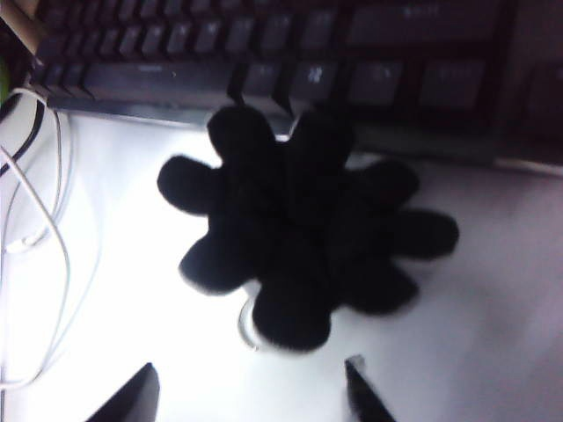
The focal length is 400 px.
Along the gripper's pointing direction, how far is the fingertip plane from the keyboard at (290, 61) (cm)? 9 cm
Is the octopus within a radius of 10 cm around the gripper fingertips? Yes
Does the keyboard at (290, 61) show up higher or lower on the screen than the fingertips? Higher
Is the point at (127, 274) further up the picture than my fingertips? Yes
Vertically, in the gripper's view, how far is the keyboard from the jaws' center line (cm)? 5 cm up
